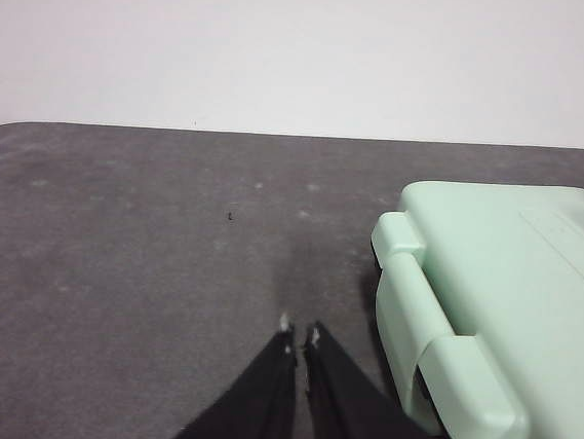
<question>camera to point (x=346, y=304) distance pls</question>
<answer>Depth: 35.5 cm.</answer>
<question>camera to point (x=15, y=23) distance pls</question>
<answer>Depth: 62.5 cm.</answer>
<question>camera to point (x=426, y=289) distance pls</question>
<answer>Depth: 25.3 cm.</answer>
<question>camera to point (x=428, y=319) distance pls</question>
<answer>Depth: 23.2 cm.</answer>
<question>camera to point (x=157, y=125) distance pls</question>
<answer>Depth: 70.3 cm.</answer>
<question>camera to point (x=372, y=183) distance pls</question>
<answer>Depth: 56.9 cm.</answer>
